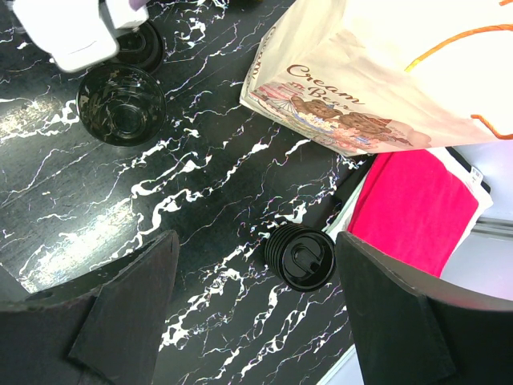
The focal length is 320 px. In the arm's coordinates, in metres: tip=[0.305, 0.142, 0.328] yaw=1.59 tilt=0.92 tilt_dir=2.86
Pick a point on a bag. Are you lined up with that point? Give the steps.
Bag: pixel (364, 76)
Spot straight below the gripper: (177, 209)
Error right in the image ≈ 0.129 m
Error up in the image ≈ 0.121 m
Image right, in the arm's axes = (cos(yaw), sin(yaw)) = (cos(1.59), sin(1.59)) = (-0.019, 1.000)
Image up, in the arm's axes = (-sin(yaw), cos(yaw)) = (-1.000, -0.019)
Move = error right × image right + error up × image up = 0.129 × (-0.019, 1.000) + 0.121 × (-1.000, -0.019) = (-0.123, 0.127) m
New position = tip + move = (0.305, 0.142) + (-0.123, 0.127) = (0.182, 0.269) m
Distance to move = √((-0.123)² + 0.127²) = 0.177 m
Lined up (within 0.02 m)? 0.177 ≥ 0.02, so no
